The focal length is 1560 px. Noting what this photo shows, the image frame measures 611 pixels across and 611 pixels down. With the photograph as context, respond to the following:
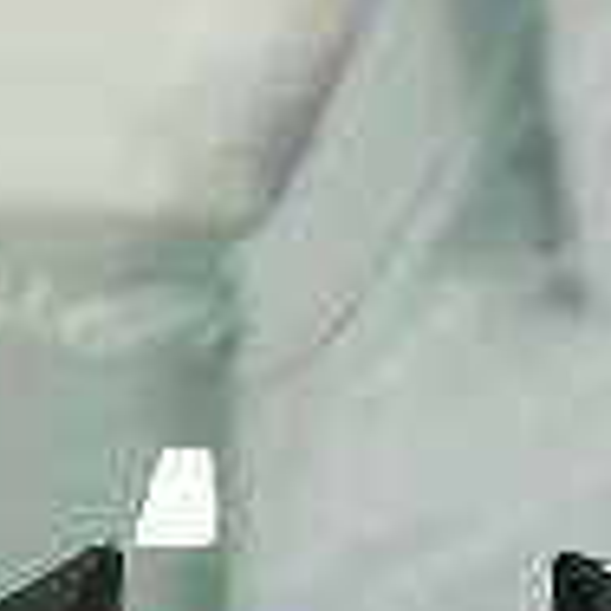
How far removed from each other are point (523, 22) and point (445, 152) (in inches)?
0.96

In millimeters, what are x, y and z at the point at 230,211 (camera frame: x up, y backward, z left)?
(15, -248, 12)

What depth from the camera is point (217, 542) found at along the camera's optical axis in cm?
28.1

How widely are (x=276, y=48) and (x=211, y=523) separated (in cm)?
8.8

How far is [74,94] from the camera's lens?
0.23 meters

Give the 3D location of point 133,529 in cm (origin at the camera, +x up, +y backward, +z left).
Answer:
(-3.9, -27.1, 3.0)

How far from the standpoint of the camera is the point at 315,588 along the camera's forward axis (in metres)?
0.30

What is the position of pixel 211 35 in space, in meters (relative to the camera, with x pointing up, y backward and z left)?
(0.040, -0.232, 0.014)

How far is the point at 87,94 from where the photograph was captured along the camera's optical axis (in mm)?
229

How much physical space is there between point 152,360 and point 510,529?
0.305 ft

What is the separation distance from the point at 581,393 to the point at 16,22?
0.444 ft

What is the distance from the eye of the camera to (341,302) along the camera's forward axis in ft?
0.87

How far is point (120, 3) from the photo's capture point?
0.735ft

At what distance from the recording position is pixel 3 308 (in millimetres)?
240

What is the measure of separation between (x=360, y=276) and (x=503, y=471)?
0.06m

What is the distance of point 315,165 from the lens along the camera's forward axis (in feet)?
0.82

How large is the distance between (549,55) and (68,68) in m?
0.08

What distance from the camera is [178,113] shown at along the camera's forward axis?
236 mm
